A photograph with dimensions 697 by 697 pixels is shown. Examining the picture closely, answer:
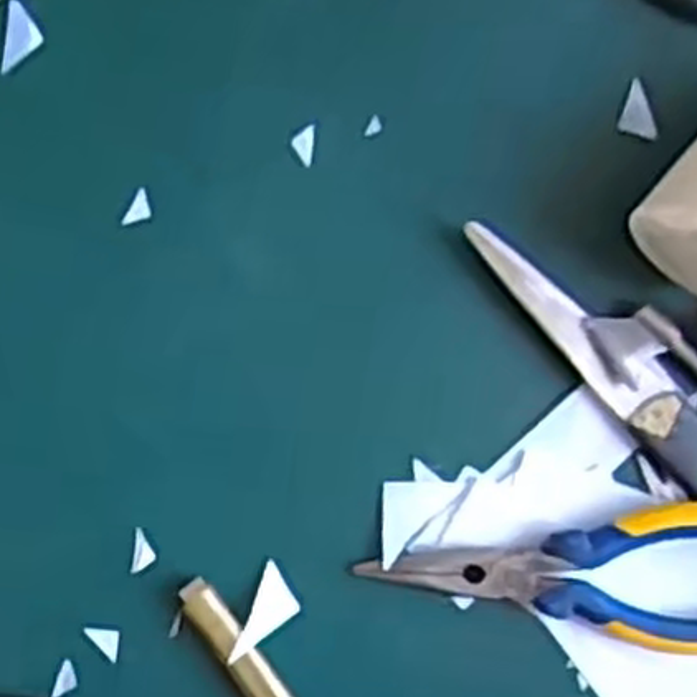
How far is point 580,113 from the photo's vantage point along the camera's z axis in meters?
0.45

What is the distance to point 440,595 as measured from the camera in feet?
1.45

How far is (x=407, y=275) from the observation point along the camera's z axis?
17.28 inches

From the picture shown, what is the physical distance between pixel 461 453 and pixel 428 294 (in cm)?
5.8

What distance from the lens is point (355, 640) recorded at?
1.422 ft

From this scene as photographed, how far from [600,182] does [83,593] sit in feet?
0.76

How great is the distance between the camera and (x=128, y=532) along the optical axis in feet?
1.37

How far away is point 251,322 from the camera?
429 mm

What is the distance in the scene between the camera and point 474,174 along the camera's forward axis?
1.452ft

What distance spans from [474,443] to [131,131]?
0.16 metres

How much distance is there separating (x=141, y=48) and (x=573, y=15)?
149 millimetres

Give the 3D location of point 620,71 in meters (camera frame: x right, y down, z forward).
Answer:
(0.092, -0.093, 0.454)

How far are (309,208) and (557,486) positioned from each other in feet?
0.44

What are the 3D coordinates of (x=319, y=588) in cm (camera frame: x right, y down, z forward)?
(-1.0, 8.6, 42.9)

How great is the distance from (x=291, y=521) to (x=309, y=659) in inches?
2.01

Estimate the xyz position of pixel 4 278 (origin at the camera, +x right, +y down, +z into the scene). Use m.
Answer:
(-0.119, -0.025, 0.413)

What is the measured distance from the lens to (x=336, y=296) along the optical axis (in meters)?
0.43

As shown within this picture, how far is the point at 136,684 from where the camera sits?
41.7cm
